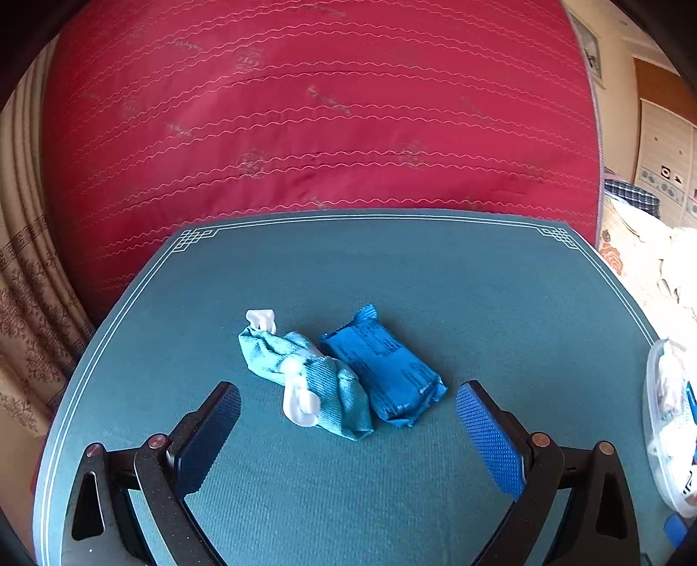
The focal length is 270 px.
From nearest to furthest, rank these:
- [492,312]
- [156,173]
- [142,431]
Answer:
[142,431], [492,312], [156,173]

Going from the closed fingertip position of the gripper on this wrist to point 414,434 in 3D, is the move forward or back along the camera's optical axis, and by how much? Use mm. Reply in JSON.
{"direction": "forward", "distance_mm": 33}

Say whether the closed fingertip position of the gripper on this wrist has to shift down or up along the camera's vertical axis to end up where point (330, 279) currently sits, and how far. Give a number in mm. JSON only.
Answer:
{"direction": "up", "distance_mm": 64}

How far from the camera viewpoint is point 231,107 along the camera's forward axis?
37.3cm

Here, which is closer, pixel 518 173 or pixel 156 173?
pixel 156 173

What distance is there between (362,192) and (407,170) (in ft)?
0.33

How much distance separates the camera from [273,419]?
0.574 ft

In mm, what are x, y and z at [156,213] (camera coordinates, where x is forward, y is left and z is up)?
(464, 436, 210)

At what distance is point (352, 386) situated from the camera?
13.9 cm

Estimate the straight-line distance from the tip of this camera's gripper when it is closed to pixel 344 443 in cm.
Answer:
6.3

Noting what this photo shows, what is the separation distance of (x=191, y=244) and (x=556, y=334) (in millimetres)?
507

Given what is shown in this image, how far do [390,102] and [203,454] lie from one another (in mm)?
576

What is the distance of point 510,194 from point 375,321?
51.5 centimetres

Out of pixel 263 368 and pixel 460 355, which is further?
pixel 460 355

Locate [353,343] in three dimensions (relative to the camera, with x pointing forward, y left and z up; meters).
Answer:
(0.194, -0.002, -0.027)

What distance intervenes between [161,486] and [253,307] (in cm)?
22.8

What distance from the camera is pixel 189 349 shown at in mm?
222

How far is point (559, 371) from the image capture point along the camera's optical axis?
0.18 m

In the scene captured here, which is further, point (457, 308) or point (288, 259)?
point (288, 259)

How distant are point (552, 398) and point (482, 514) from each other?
11.3cm

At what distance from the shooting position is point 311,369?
135 millimetres

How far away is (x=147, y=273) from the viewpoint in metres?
0.32

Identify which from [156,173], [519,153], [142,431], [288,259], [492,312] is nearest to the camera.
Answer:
[142,431]

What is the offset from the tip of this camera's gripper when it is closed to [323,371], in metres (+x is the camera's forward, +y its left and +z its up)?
(0.006, 0.014, 0.002)

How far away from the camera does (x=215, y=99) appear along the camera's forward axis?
355 mm

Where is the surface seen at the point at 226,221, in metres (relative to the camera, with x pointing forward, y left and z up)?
(0.420, 0.216, 0.150)

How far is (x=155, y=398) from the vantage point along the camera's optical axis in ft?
0.59
